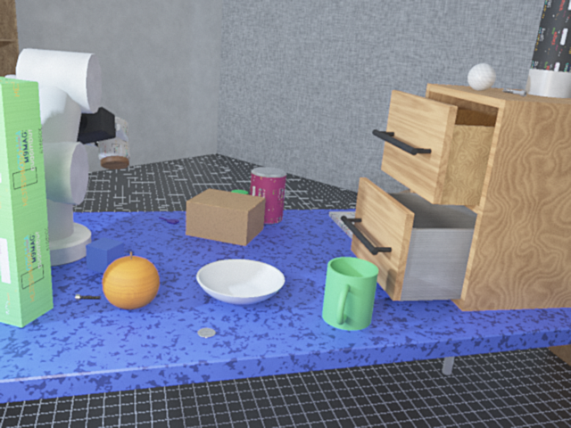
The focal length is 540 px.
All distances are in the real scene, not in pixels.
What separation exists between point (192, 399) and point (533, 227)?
1.074 metres

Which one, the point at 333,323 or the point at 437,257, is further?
the point at 437,257

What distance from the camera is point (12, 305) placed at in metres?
0.680

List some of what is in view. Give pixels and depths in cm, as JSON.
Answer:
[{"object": "box", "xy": [225, 217], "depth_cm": 100.4}, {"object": "block", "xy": [103, 253], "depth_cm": 84.2}, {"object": "bowl", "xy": [240, 281], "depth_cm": 85.5}, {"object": "ball", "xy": [482, 77], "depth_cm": 84.2}]

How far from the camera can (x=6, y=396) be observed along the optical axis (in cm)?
59.2

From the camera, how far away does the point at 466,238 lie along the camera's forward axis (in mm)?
807

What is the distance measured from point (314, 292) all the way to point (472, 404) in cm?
99.7

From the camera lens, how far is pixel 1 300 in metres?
0.683

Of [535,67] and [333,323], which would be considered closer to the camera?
[333,323]

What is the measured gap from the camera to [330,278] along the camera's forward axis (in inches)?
29.23

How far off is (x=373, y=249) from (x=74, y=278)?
462mm

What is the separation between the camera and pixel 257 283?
2.788ft

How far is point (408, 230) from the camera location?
2.558 ft

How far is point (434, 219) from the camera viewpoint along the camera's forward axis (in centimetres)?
100.5

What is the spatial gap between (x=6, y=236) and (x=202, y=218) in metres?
0.411

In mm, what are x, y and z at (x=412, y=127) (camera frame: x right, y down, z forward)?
(199, -136, 839)

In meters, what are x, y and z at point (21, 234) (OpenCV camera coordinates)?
(-0.324, 0.025, 0.658)

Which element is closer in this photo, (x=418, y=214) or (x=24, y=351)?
(x=24, y=351)
